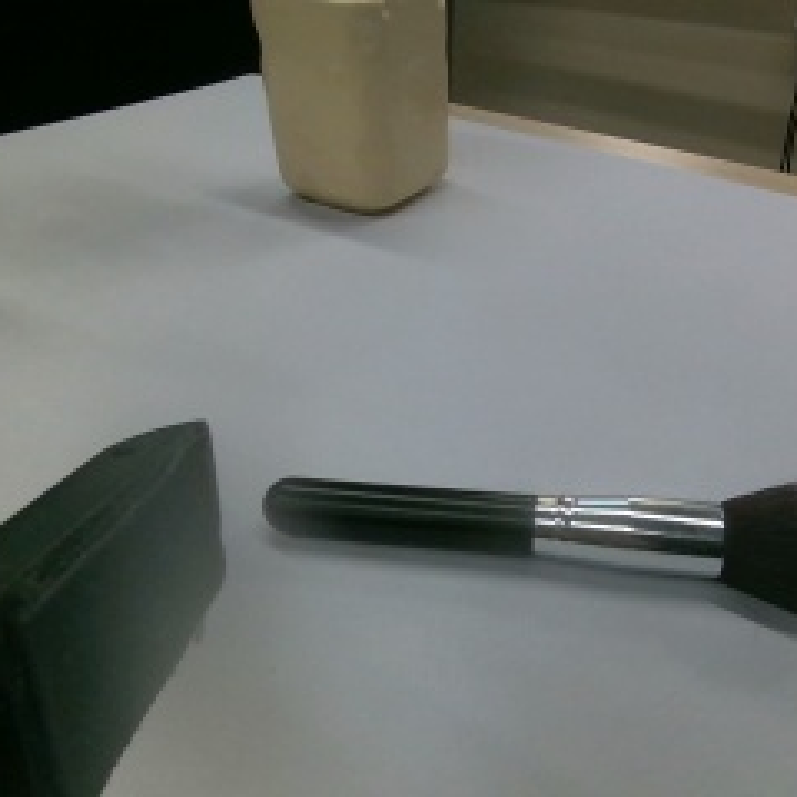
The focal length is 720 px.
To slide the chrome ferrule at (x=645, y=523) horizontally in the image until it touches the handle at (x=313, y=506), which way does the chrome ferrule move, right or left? left
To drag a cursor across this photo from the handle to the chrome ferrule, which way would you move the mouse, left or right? right
